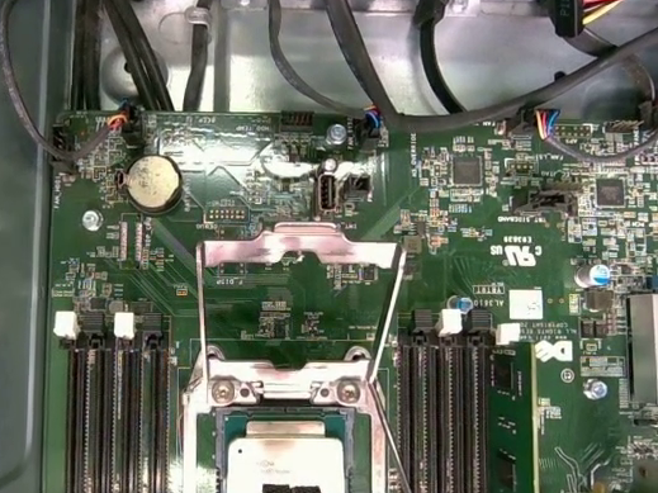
### need width of the round silver coin battery
Reply in plain English.
That'd be about 0.9 inches.

### How far off is the round silver coin battery from whoever took this picture? Reply in plain English.
I'd say 7.4 inches.

### Estimate the distance from the camera to the small flat square cpu. Reply in plain English.
About 7.1 inches.

